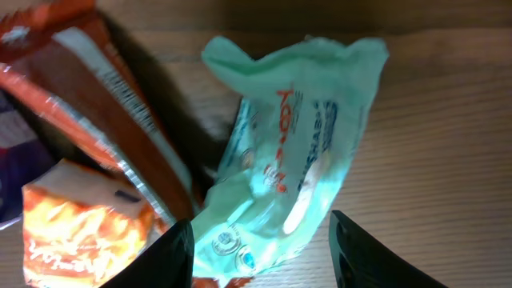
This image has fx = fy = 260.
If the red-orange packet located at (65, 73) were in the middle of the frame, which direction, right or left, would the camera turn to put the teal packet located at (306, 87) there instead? right
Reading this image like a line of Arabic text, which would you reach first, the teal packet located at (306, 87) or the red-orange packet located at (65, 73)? the teal packet
